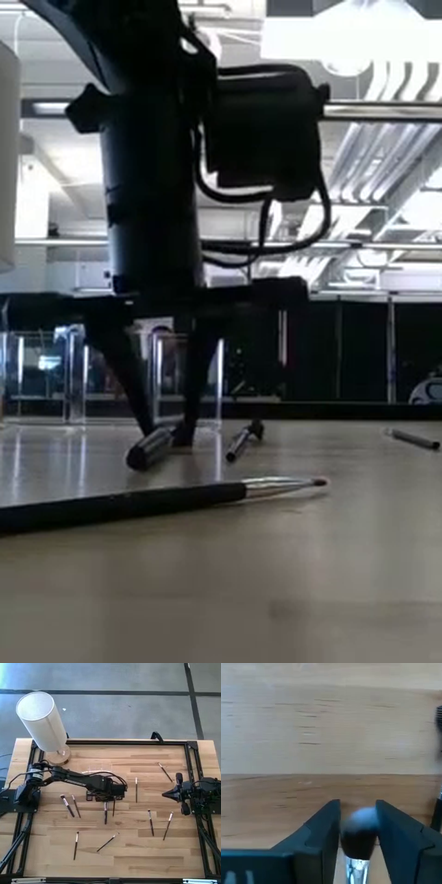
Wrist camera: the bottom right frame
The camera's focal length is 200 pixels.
<question>How far from the camera would you say the slim dark-tipped makeup brush located at column 358, row 838 is, in millimetres?</question>
<answer>roughly 99 millimeters</answer>
<question>What lateral and vertical jog brings the TCP onto the line toward the slim dark-tipped makeup brush located at column 358, row 838, in millimetres?</question>
<answer>left: 2 millimeters, down: 8 millimeters</answer>
